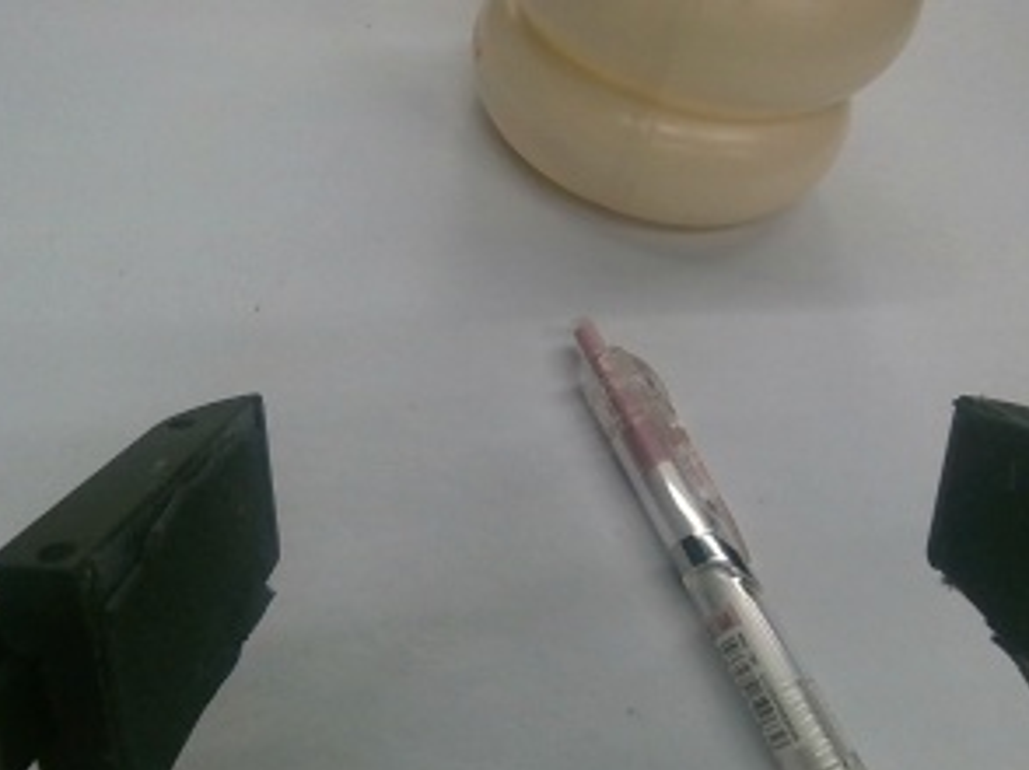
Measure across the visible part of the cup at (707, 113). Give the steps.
Physical size ≈ 8.8 cm
Opposite edges: (488, 113), (848, 113)
Size in pixels = 848 - 488 = 360 px
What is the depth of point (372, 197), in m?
0.184
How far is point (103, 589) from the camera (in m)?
0.062
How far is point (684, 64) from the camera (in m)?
0.155
